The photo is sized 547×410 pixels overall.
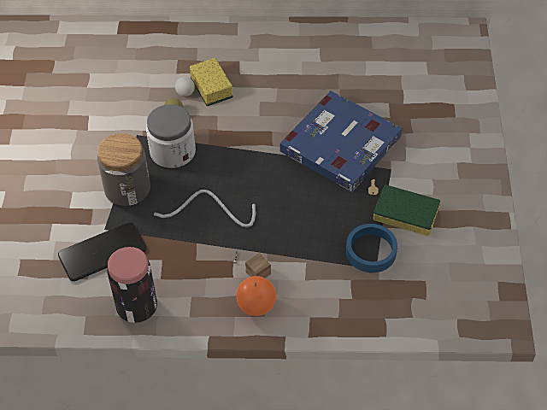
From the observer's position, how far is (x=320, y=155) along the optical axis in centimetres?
203.2

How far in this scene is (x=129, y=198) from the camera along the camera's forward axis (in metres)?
1.97

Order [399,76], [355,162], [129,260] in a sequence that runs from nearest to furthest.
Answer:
1. [129,260]
2. [355,162]
3. [399,76]

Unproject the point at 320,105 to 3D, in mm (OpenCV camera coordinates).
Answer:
(95, -199, 2109)

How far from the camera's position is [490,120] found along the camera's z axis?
83.32 inches

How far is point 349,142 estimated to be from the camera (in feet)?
6.73

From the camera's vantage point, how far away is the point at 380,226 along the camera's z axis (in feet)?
6.33

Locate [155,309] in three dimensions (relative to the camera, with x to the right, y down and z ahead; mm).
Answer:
(-207, 183, 1845)

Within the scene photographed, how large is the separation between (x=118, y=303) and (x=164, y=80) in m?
0.58

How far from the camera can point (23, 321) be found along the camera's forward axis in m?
1.84

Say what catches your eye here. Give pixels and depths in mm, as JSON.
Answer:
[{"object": "box", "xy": [341, 140], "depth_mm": 2053}, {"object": "jar", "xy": [123, 169], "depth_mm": 1908}]

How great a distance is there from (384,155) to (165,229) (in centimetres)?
45.1

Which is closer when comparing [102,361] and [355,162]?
[355,162]

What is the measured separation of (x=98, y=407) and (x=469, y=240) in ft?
3.71

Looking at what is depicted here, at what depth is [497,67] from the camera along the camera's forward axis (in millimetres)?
3306

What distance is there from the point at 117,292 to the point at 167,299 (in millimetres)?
128

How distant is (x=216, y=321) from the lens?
1841mm

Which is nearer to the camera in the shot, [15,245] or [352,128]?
[15,245]
